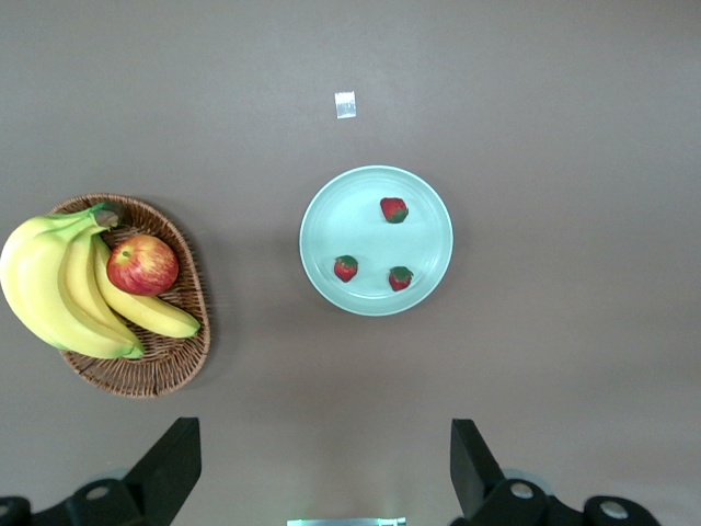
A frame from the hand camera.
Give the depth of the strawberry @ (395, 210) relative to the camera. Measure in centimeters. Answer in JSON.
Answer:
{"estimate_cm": 52.8}
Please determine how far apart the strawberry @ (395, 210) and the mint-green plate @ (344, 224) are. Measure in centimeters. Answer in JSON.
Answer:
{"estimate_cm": 7.3}
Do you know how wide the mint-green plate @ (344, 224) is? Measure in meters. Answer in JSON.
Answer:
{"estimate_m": 0.199}
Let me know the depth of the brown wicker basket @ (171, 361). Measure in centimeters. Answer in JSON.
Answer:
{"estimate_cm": 59.4}
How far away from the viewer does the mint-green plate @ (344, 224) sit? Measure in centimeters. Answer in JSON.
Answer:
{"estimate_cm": 55.9}
